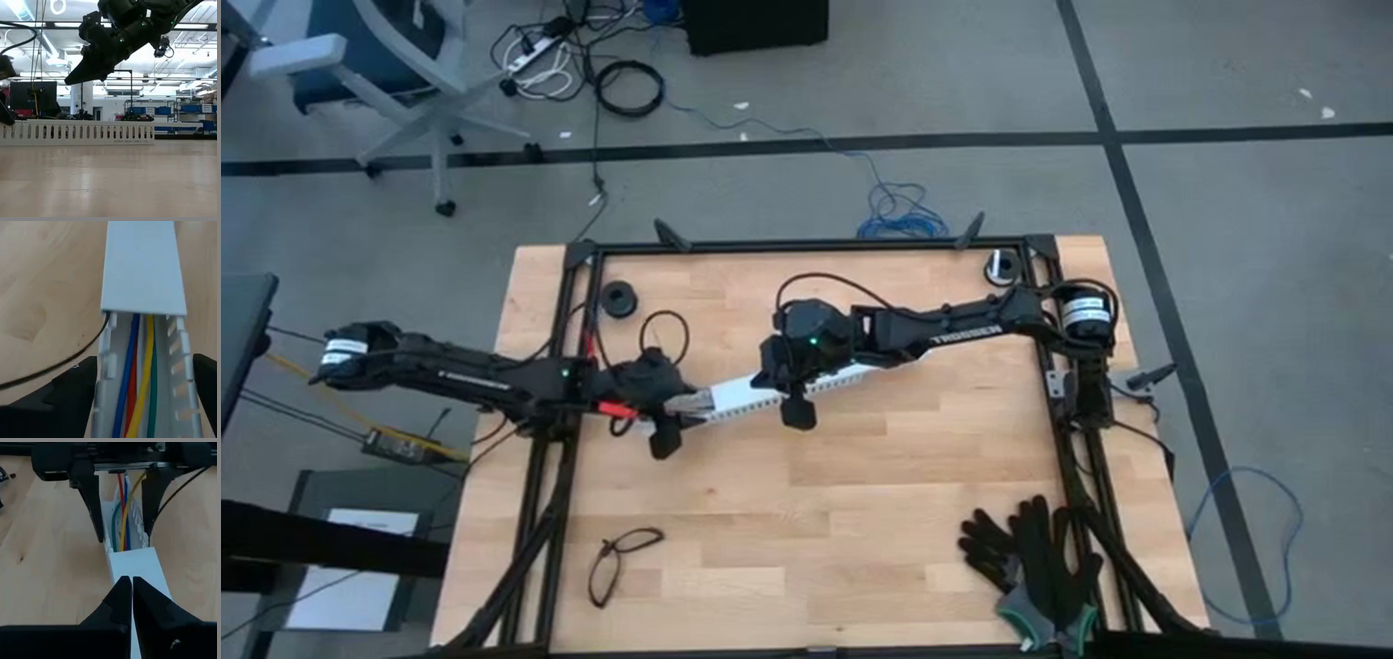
How far away from the viewer does the white snap-on cover seen at (142, 269) sit? Measure in millimetres. Answer in JSON.
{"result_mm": 113}
What's the left-right and up-down distance between where the gripper is pointing and the white snap-on cover seen at (142, 269)? Measure in millimetres. Answer in JSON. Count right and down as positive.
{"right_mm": 0, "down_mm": -50}
